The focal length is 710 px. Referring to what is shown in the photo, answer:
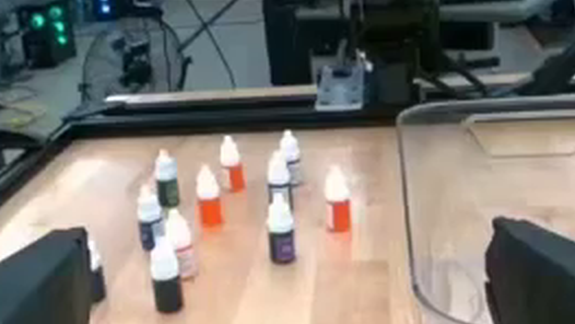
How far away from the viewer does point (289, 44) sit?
1.120 metres

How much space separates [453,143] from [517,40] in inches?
16.64

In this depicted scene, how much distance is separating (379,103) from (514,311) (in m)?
0.672

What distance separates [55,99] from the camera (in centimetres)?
372.2

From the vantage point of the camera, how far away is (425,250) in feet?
1.661

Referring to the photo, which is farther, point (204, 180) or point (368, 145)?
point (368, 145)

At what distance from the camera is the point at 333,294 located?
0.462m

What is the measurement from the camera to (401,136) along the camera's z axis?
698 mm

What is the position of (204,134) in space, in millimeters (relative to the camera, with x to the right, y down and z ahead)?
(-92, -30, 770)

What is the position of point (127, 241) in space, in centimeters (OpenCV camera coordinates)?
(-12.6, 6.2, 55.1)

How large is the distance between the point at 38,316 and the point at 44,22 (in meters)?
4.657

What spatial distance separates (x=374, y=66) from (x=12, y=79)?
3.905 metres

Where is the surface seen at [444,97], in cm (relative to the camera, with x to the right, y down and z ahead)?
(17.0, -7.2, 79.3)

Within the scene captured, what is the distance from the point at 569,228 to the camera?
0.522 metres

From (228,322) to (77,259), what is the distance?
0.357 metres

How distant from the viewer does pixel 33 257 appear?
0.090m

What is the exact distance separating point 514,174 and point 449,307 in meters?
0.214

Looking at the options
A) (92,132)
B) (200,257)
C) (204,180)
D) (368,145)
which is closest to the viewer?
(200,257)

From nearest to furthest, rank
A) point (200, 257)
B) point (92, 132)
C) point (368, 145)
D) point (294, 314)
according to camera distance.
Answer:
point (294, 314) → point (200, 257) → point (368, 145) → point (92, 132)

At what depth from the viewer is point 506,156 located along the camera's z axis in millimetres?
656

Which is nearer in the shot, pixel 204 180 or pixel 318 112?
pixel 204 180

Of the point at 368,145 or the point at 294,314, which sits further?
the point at 368,145

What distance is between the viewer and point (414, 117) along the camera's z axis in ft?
2.421
